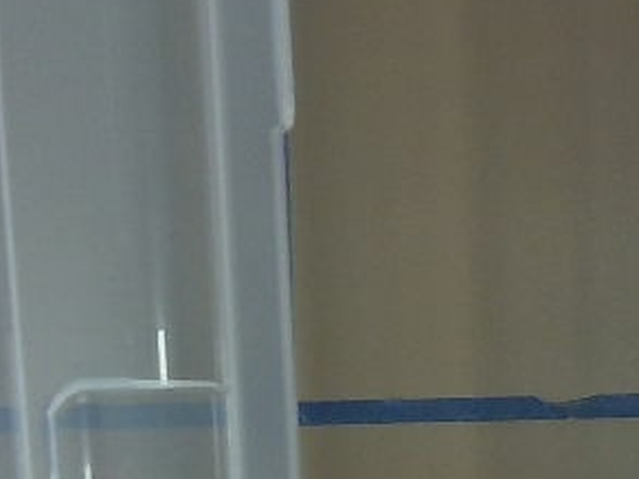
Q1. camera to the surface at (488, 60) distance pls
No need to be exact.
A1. I'd say 40 centimeters.

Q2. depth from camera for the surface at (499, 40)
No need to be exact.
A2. The depth is 40 centimeters.

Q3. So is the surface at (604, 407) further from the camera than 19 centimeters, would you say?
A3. Yes.

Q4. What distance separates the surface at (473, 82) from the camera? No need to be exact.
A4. Roughly 40 centimeters.

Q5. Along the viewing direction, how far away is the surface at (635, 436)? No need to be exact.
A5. I'd estimate 41 centimeters.

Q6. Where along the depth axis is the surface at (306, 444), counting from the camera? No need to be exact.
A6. That's 41 centimeters.

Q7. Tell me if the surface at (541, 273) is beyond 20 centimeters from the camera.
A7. Yes.

